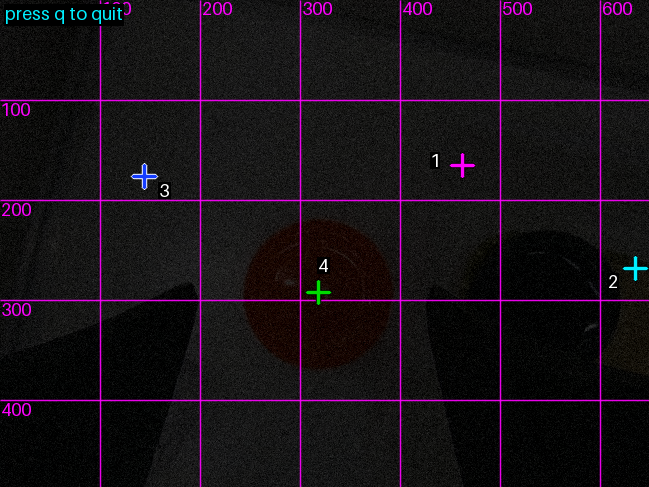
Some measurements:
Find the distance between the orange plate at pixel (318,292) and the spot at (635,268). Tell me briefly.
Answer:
32.9 centimeters
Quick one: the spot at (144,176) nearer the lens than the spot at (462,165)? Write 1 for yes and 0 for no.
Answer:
0
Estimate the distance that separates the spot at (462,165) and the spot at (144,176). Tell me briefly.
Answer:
It comes to 32.6 centimeters.
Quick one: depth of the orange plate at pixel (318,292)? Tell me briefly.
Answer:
Approximately 41.8 centimeters.
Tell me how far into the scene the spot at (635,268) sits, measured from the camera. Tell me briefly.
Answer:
40.6 centimeters or so.
